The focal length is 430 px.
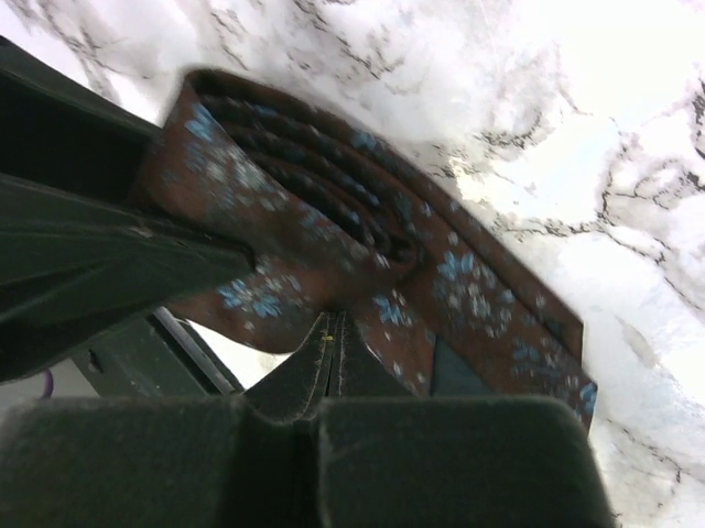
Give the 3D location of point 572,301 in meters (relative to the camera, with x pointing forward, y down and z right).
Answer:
(0.149, 0.012, 0.075)

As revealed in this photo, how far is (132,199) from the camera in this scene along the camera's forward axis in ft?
0.434

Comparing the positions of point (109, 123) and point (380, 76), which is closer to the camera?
point (109, 123)

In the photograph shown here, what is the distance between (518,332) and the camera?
152 mm

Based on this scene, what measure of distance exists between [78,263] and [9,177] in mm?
25

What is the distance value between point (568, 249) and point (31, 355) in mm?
167

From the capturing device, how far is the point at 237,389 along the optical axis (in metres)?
0.275

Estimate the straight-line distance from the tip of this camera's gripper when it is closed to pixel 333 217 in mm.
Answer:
37

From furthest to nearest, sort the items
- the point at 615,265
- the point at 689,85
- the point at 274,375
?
the point at 615,265 → the point at 689,85 → the point at 274,375

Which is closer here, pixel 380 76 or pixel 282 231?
pixel 282 231

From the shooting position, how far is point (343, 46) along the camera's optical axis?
0.162 m

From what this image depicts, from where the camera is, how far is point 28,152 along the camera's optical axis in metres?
0.127

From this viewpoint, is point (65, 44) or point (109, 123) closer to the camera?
point (109, 123)

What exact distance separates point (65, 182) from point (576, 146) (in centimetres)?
16.2

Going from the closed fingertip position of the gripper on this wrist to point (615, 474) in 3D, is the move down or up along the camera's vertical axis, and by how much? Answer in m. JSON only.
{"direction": "down", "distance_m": 0.058}

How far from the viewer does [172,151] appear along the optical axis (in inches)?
4.60

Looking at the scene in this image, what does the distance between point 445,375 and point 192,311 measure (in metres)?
0.098

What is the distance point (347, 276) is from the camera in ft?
0.445

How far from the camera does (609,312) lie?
0.143m

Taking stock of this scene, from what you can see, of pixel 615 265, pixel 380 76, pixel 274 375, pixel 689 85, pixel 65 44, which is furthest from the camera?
pixel 65 44

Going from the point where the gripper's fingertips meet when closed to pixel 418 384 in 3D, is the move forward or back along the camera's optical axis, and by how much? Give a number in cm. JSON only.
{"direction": "forward", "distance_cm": 2.4}

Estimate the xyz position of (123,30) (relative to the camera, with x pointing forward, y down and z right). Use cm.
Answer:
(22.1, -12.2, -12.0)

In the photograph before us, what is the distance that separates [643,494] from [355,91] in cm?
18.4

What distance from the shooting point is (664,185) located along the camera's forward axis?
4.92 inches

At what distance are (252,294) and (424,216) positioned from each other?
0.065 meters

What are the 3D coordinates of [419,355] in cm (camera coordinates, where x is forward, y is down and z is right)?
(17.0, 3.5, 2.5)

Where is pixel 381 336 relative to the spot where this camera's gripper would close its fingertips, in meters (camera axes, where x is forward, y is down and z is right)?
(0.016, 0.007, 0.016)
